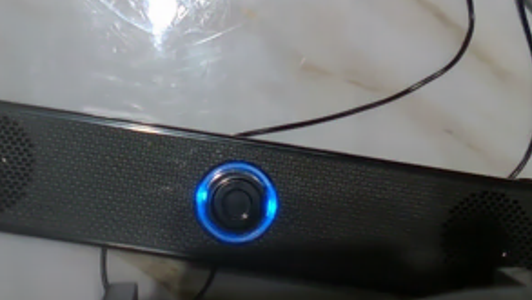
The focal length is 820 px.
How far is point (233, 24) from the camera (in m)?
0.43
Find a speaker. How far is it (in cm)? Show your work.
Location: (275, 210)
Edge pixels: (228, 266), (247, 140)
Span in the image = sqrt((247 - 228)^2 + (266 - 140)^2) = 127 px
Actual span ≈ 5.8 cm
Distance = focal length * actual span / span in the image = 820 * 5.8 / 127 = 37.4 cm
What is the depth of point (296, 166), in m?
0.37
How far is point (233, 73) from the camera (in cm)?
42.7
